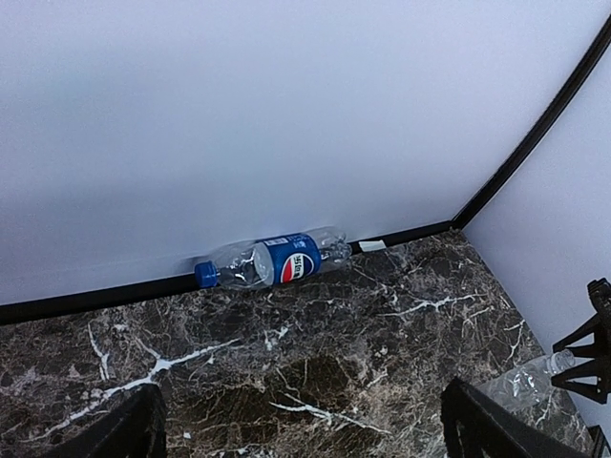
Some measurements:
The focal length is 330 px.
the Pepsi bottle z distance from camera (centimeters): 41.0
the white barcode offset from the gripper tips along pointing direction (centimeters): 34.2
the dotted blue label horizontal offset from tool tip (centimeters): left by 0.6
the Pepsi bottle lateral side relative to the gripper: left
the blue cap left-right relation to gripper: left
